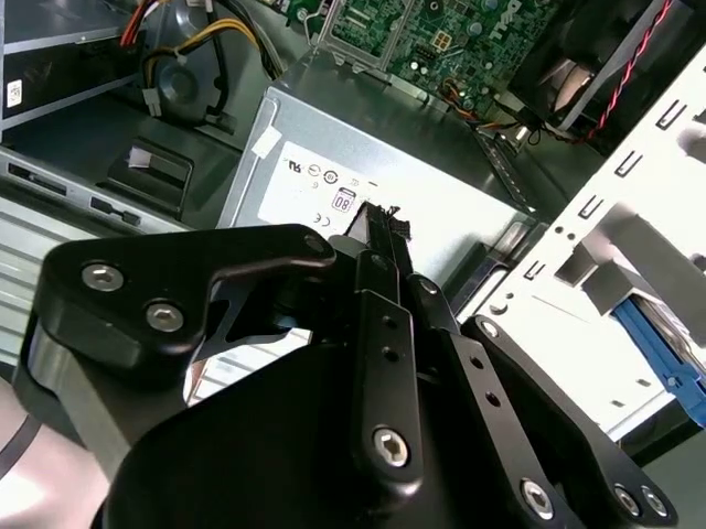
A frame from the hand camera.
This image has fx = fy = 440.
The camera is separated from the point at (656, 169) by 34.6 cm.
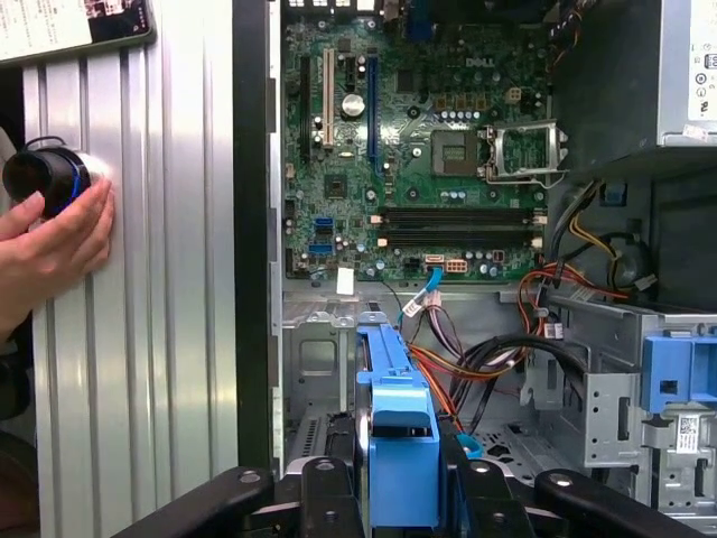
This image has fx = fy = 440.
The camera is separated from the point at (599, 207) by 42.9 cm.
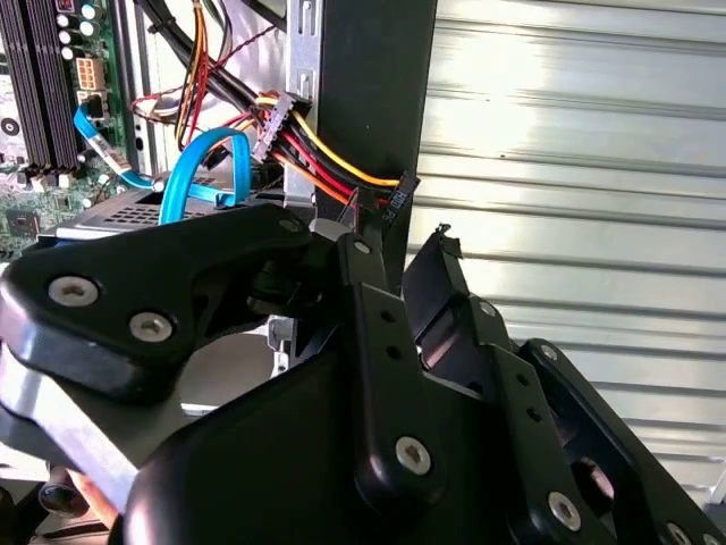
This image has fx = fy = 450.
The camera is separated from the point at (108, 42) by 29.2 cm.
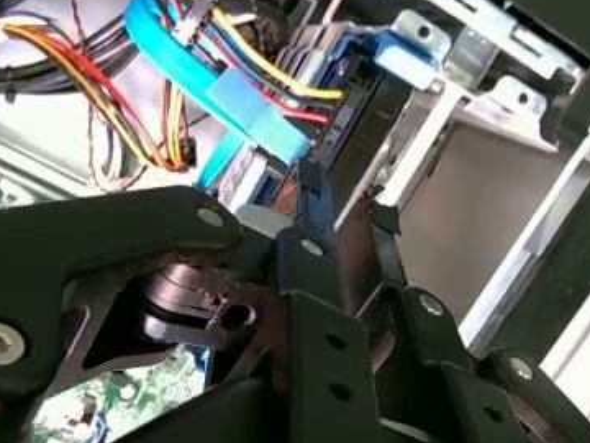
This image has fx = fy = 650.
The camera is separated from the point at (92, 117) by 33.2 cm.
